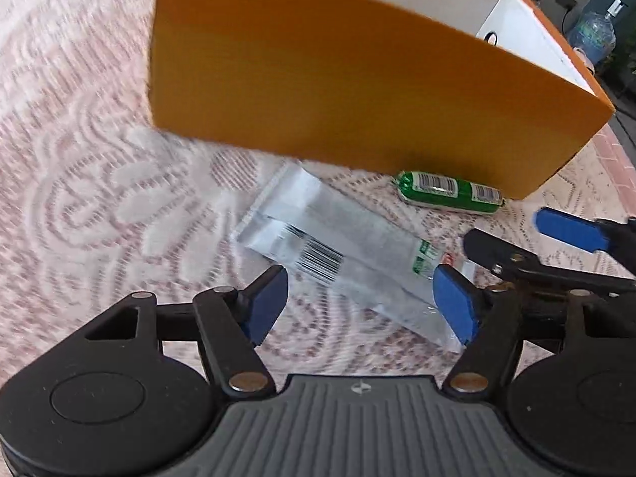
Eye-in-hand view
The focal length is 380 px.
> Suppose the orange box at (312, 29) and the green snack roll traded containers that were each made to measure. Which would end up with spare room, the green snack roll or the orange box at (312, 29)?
The green snack roll
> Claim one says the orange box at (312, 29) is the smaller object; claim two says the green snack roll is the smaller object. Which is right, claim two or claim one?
Claim two
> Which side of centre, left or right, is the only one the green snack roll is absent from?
Left
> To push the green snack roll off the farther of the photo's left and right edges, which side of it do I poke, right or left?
Right
